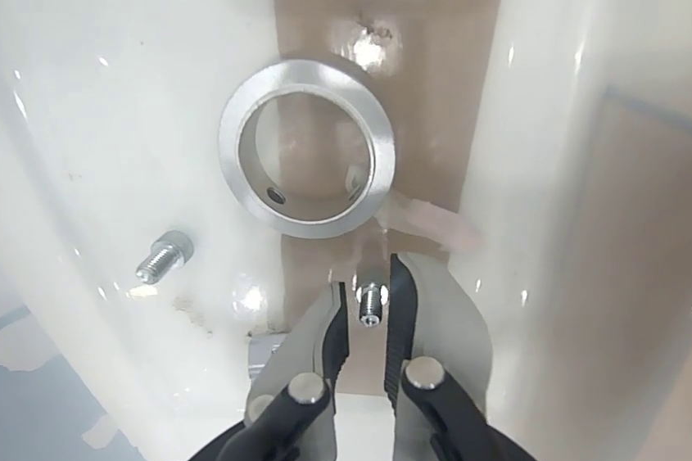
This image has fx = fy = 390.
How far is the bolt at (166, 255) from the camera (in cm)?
13.6
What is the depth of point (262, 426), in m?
0.079
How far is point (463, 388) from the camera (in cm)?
9.2
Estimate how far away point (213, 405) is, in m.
0.195
